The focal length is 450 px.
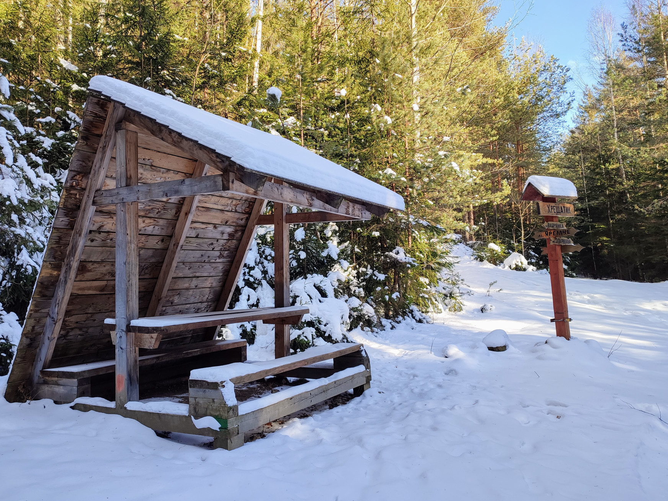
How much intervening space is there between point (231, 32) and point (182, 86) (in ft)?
5.29

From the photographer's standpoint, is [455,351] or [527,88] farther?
[527,88]

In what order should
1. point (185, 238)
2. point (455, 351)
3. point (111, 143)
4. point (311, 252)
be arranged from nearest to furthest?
1. point (111, 143)
2. point (185, 238)
3. point (455, 351)
4. point (311, 252)

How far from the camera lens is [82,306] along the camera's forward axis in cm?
437

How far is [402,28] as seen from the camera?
10.3 meters

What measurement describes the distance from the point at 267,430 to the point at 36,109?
687cm

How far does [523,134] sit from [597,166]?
4.41 meters

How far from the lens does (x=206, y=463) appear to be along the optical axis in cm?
311

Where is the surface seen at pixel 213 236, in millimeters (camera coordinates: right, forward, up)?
(-1464, 5432, 168)

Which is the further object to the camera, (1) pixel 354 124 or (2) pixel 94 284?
(1) pixel 354 124

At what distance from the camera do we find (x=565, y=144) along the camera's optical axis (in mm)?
26674

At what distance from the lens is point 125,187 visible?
3.70 metres

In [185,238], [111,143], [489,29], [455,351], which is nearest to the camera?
[111,143]

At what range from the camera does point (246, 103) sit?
9075mm

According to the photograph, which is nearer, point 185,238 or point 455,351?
point 185,238

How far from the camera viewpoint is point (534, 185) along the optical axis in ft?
23.7

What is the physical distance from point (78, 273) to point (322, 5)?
11051 mm

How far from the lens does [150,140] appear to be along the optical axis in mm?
4206

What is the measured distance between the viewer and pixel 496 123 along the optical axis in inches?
610

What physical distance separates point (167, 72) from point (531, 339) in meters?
7.91

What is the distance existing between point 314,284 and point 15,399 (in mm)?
5172

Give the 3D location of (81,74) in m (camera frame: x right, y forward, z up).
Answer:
(-4.22, 7.28, 2.93)

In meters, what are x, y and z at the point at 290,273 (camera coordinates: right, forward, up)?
(-0.92, 9.47, -0.48)
